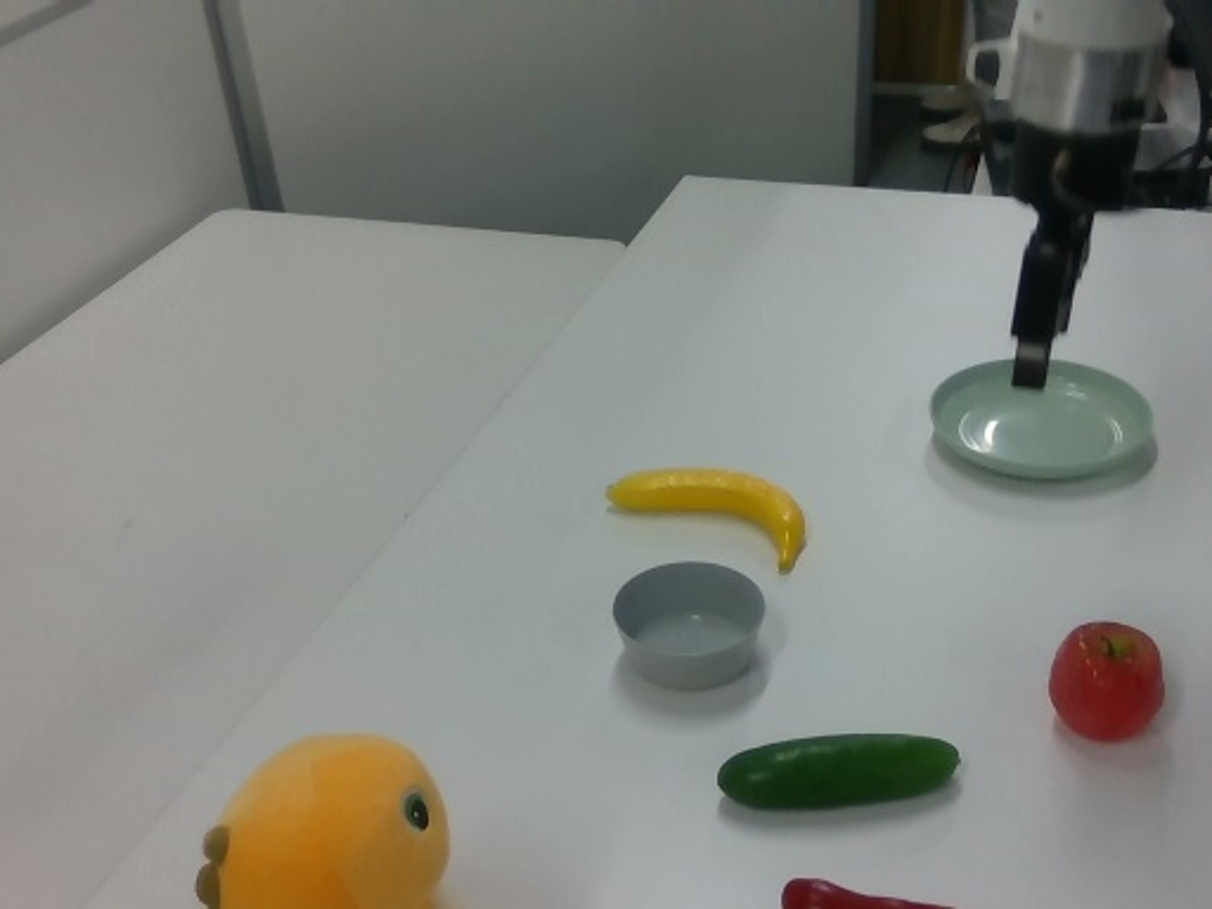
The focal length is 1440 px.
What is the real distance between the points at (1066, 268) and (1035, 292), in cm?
4.4
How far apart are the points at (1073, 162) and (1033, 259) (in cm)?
6.3
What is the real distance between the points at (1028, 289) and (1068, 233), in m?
0.05
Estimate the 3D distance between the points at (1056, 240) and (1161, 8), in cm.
14.6
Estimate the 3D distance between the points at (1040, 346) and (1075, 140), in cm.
13.2
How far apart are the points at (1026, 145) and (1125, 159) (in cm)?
6.1
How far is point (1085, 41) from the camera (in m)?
0.84
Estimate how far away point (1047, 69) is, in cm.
86.5
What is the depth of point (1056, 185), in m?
0.90
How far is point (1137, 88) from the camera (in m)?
0.86
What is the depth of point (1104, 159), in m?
0.89
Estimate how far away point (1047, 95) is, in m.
0.87
